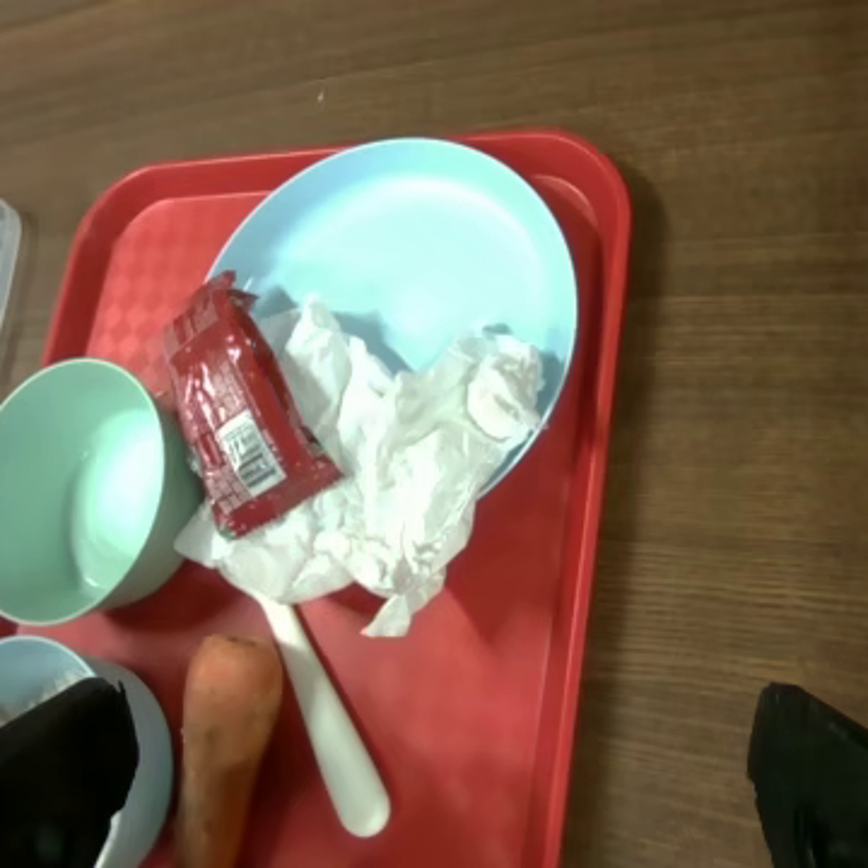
The plate at (408, 230): offset from the fingertips, in the hand frame in centimeters?
left 1.5 cm, then up 0.6 cm, then forward 29.6 cm
The red wrapper at (264, 461) — how far ahead of the fingertips along the approach axis in centimeters?
~21.1 cm
Along the approach axis, how far is the red tray at (461, 690) ahead of the jaws in centimeters?
~16.3 cm
For the next grasp on the red wrapper at (264, 461), shift left or shift right?
left
